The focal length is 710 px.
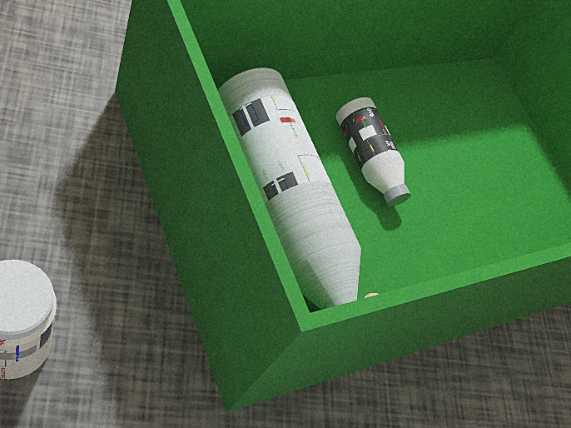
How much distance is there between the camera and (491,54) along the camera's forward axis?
1093mm

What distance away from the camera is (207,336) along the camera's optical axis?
2.311ft

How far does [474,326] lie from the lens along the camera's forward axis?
797 mm

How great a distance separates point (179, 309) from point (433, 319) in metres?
0.256

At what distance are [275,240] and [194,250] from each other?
16.6cm

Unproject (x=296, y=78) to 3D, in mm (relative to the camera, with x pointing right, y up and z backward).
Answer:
(15, 179, -949)

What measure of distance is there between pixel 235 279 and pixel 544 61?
637 mm

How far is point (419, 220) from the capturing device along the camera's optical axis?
89.4 centimetres

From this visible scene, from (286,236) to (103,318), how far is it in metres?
0.202

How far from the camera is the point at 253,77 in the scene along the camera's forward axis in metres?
0.806

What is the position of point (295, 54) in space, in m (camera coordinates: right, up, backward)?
(0.012, 0.200, -0.899)

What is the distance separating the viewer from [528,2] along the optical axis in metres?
1.001

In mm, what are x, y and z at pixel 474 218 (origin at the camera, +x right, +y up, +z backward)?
(244, -6, -925)

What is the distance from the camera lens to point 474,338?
834 millimetres

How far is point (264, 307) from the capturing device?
56.9 centimetres

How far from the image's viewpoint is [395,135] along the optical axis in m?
0.955
